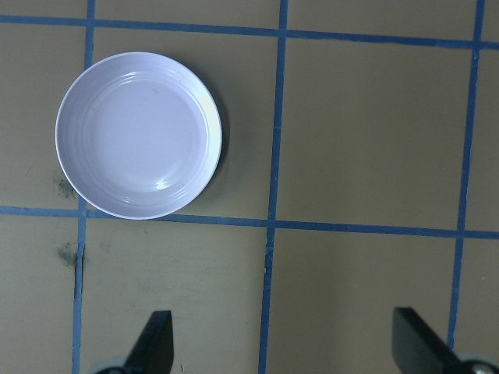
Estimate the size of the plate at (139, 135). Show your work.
Real span: about 19.7 cm
Edge pixels: (138, 52), (138, 219)
Apparent span = 219 - 52 = 167 px
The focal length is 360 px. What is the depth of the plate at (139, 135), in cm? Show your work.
Depth = focal length * real span / apparent span = 360 * 19.7 / 167 = 42.5 cm
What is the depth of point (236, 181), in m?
0.453
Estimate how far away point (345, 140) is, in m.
0.451
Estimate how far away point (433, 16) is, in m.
0.445
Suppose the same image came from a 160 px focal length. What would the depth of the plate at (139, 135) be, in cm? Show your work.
Depth = focal length * real span / apparent span = 160 * 19.7 / 167 = 18.9 cm
